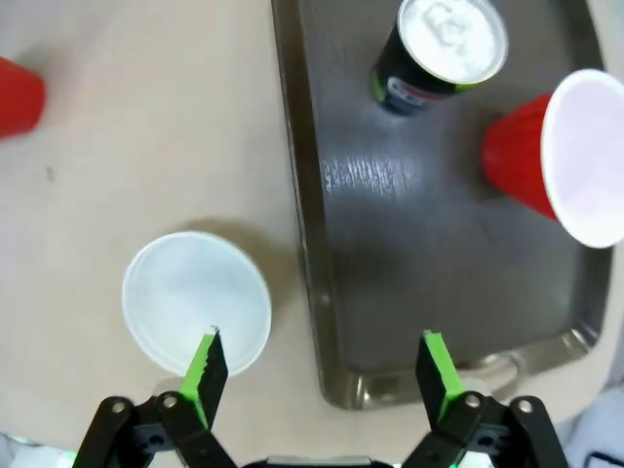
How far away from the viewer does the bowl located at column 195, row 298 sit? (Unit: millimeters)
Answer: 280 millimeters from the camera.
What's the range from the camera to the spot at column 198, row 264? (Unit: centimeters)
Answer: It's about 27.1 centimeters away.
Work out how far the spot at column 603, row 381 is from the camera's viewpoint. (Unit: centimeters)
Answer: Looks like 31.4 centimeters.
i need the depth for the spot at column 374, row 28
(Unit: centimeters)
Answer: Close to 23.2 centimeters.
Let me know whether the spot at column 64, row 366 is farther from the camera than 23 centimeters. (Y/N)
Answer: Y
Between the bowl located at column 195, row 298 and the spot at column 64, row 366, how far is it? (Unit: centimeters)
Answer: Around 20.3 centimeters, point to point.
